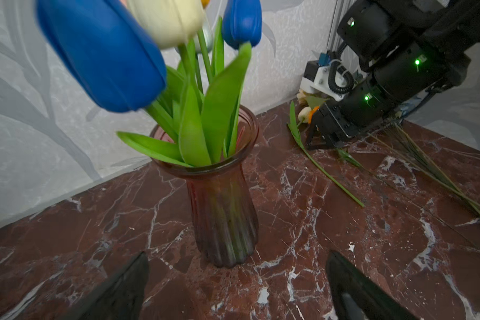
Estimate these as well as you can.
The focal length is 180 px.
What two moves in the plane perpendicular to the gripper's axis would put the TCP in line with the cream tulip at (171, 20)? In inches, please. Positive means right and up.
(-1.0, 4.0)
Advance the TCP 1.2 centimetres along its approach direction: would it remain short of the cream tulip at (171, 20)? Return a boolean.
True
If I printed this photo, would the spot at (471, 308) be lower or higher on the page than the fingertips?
Lower
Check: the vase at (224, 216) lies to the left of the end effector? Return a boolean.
True
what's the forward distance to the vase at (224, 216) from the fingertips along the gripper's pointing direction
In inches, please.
3.9
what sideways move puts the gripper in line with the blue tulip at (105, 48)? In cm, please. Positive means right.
-4.2
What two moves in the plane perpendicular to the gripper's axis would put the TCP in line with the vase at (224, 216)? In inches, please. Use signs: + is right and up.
(-0.5, -2.4)
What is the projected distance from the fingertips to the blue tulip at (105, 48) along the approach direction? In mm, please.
6
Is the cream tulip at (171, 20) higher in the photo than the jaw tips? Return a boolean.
True
